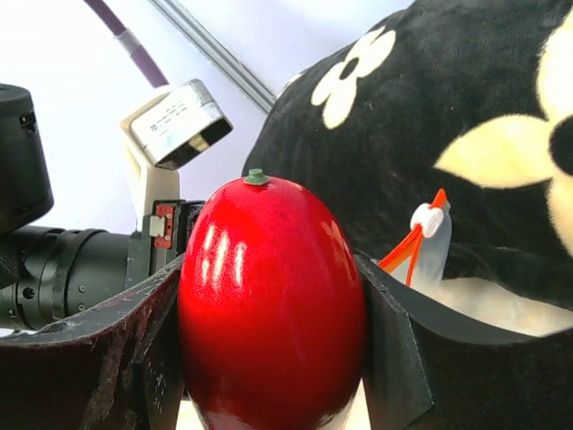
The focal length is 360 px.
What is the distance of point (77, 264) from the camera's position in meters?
0.176

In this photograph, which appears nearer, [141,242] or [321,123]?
[141,242]

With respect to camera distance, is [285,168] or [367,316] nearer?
[367,316]

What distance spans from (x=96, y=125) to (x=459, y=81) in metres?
0.632

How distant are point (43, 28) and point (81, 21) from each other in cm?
6.5

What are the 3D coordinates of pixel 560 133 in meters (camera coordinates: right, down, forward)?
(0.154, -0.046, 0.200)

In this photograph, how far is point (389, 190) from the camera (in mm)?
300

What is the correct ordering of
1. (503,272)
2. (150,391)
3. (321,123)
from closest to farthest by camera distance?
(150,391), (503,272), (321,123)

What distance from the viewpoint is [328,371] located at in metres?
0.096

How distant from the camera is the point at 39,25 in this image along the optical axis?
614 mm

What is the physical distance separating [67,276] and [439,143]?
24.4cm

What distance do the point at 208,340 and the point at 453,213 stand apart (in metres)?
0.231

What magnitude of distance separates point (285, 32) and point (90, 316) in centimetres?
64.7

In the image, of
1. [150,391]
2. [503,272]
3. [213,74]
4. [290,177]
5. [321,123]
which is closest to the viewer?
[150,391]

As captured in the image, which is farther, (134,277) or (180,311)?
(134,277)

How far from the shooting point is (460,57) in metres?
0.245

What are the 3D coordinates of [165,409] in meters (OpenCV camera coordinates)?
(-0.037, 0.059, 0.106)

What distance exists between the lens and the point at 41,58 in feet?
2.014

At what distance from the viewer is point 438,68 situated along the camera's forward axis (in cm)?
25.5

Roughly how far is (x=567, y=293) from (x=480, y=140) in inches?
4.47

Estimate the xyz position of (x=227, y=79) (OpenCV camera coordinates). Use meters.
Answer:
(-0.131, -0.300, 0.796)

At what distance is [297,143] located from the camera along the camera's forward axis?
14.80 inches

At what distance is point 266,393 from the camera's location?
0.300ft
